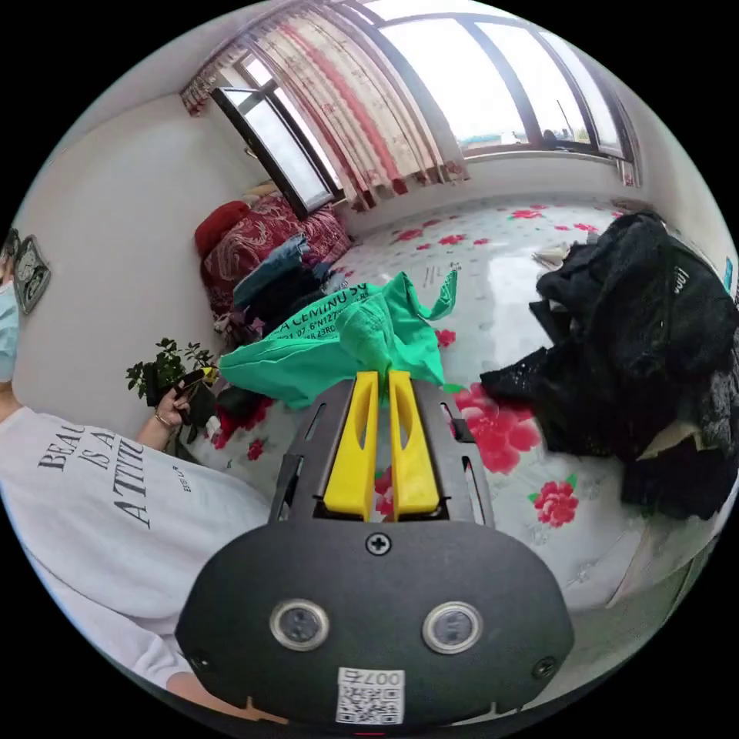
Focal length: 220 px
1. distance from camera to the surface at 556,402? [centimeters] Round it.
28 cm
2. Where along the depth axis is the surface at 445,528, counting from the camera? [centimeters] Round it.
5 cm
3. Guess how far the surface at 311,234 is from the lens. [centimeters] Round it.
130 cm
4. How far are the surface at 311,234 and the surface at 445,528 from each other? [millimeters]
1666 mm
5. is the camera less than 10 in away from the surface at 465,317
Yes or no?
no
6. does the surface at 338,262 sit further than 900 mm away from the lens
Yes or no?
yes
